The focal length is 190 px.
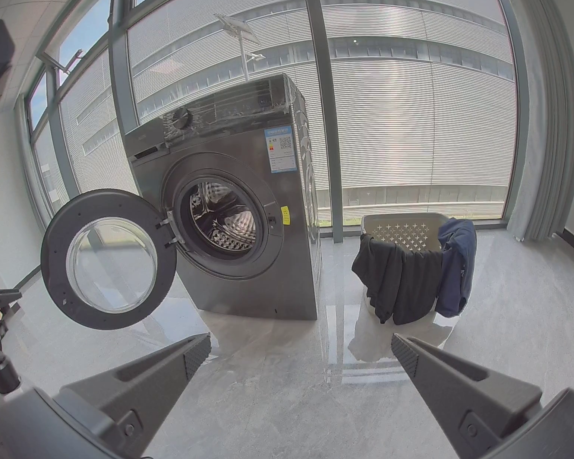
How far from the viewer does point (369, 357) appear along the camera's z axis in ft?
1.838

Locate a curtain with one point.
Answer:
[545, 139]

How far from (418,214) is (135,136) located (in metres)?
1.105

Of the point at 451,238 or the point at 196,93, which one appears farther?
the point at 196,93

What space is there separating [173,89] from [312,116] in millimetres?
1041

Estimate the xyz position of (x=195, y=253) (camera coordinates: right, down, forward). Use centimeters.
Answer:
(-35.1, 9.1, 70.3)

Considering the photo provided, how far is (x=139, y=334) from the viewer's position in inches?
30.43

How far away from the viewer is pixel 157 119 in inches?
18.73

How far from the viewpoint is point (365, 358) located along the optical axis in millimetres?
561

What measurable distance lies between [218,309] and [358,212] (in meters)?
1.089

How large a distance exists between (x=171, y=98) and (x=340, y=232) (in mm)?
1558

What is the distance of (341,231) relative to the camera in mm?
1239

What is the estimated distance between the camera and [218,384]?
548 mm

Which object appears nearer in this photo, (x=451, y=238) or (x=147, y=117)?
(x=451, y=238)

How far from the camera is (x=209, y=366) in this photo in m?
0.617

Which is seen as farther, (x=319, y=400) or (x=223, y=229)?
(x=223, y=229)

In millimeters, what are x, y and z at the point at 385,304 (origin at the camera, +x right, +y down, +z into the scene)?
(330, 250, 578)

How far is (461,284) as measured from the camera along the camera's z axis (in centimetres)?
48.7
